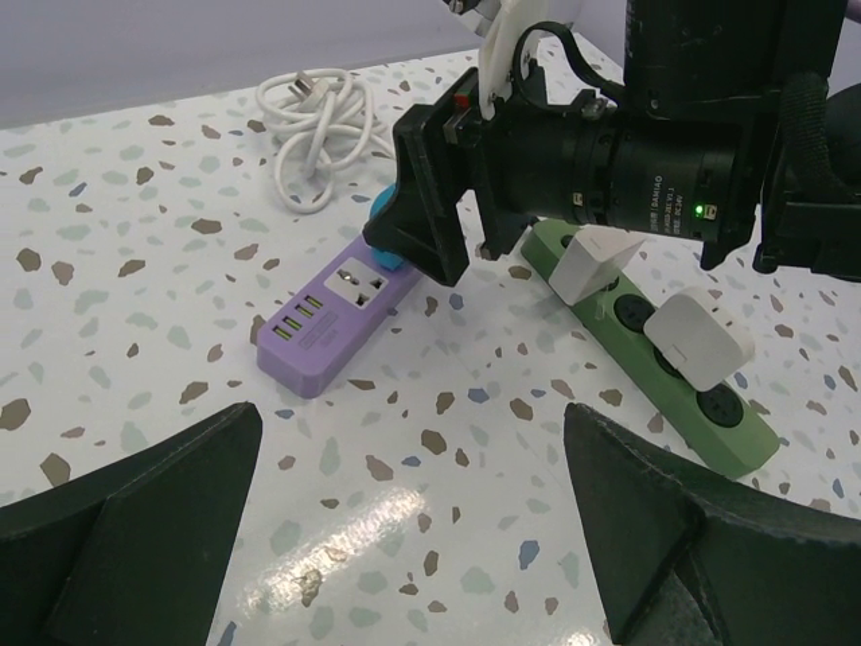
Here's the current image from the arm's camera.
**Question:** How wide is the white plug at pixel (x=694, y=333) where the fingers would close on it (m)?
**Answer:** 0.063 meters, roughly.

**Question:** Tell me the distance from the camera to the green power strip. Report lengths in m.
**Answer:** About 0.363 meters from the camera.

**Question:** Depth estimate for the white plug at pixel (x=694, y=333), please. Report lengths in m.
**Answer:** I'd say 0.357 meters.

